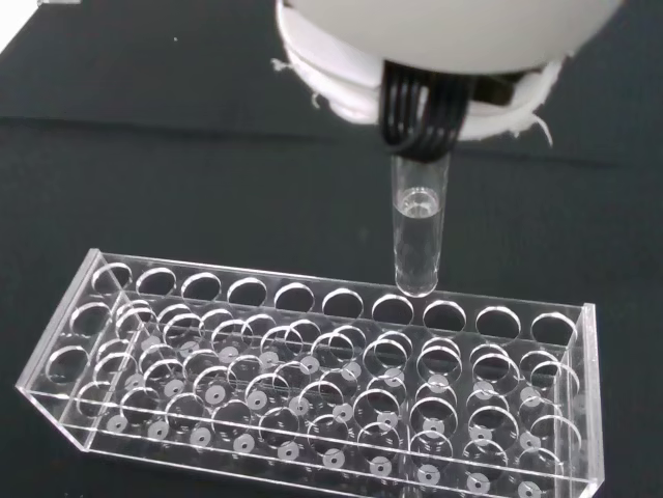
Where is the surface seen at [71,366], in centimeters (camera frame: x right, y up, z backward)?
(-14.9, -6.6, -36.3)

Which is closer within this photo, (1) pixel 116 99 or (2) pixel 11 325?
(2) pixel 11 325

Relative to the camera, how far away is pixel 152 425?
1.114 ft

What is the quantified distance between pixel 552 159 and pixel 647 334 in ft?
0.474

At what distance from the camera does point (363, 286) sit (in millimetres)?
381

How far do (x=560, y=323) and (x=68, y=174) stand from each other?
0.356 metres

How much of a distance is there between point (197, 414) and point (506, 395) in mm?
165

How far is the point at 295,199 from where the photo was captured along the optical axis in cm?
44.0

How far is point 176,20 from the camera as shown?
592 mm

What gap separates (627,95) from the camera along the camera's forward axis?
48.1cm

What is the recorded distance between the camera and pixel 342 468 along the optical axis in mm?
318

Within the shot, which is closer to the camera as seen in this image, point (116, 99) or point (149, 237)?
point (149, 237)

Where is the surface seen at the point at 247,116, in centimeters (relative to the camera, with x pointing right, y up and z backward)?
(-6.9, 10.5, -49.9)

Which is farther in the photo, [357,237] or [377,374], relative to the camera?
[357,237]

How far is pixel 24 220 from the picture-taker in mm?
445

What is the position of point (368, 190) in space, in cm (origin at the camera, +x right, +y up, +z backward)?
(2.4, 4.2, -44.0)

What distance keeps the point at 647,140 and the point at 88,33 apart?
0.483m

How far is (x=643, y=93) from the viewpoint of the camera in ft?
1.580

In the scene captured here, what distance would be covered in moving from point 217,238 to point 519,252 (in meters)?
0.196

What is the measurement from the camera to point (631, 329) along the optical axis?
1.177 feet

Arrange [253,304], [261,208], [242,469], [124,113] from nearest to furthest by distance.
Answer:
1. [242,469]
2. [253,304]
3. [261,208]
4. [124,113]

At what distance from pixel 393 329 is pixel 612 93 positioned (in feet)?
0.884

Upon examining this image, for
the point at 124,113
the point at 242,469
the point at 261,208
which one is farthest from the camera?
the point at 124,113
